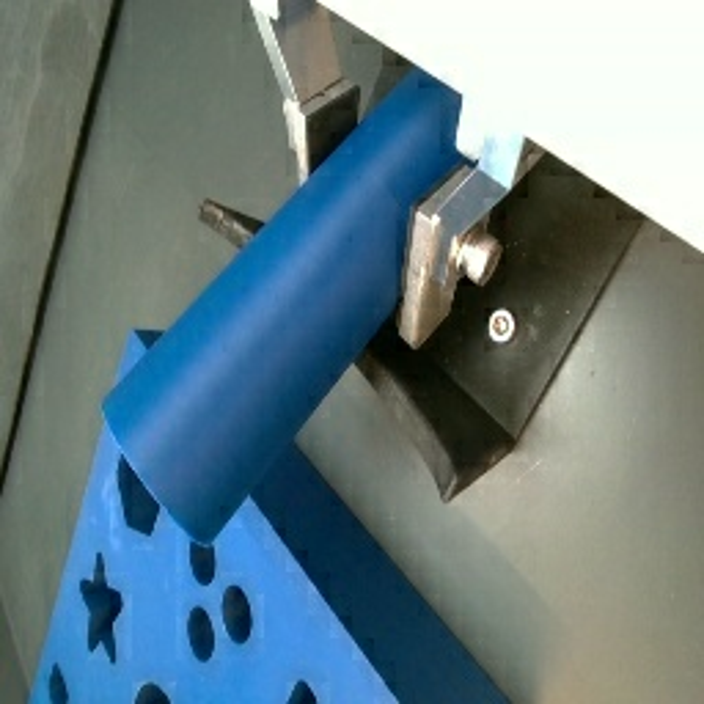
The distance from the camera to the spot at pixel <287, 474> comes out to 8.2 inches.
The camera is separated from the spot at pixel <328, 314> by 4.4 inches.
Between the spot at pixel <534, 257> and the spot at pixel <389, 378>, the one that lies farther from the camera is the spot at pixel <534, 257>.
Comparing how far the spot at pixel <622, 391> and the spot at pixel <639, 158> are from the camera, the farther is the spot at pixel <622, 391>.
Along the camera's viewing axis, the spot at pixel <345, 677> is 6.1 inches out.
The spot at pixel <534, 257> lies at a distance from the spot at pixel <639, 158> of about 4.1 inches.
